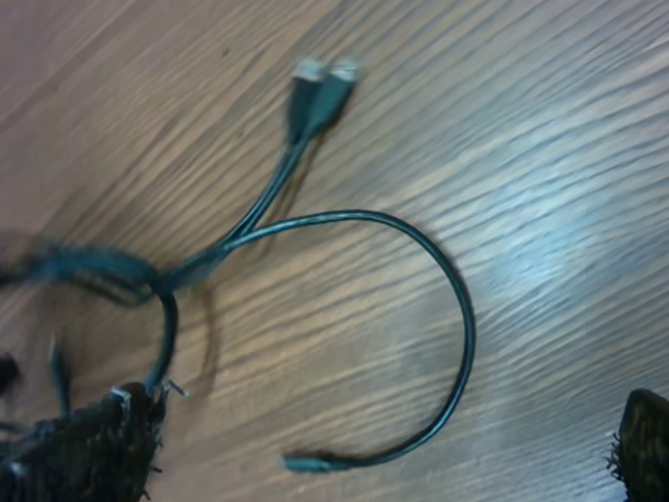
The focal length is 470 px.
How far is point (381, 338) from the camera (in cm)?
23.9
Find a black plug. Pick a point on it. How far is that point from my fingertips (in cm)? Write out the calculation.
Where the fingertips would meet: pixel (395, 412), depth: about 9.5 cm
Black plug: pixel (309, 75), depth: about 26.4 cm
Ahead = object depth - fingertip depth = 26.4 - 9.5 = 16.9 cm
Right of the fingertips: about -4.9 cm
Down from the fingertips: about -12.8 cm
Total distance = sqrt(ahead^2 + right^2 + down^2) = sqrt(16.9^2 + (-4.9)^2 + (-12.8)^2) = 21.8 cm
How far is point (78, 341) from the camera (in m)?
0.314
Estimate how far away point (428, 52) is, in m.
0.240
